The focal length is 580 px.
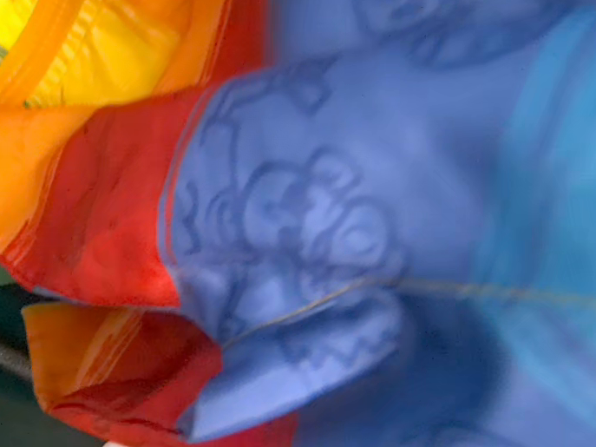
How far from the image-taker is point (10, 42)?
8.07 inches

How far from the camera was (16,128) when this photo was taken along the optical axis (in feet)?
0.503

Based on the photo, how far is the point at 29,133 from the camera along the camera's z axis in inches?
5.96

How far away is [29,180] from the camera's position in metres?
0.148

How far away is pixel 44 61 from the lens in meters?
0.203
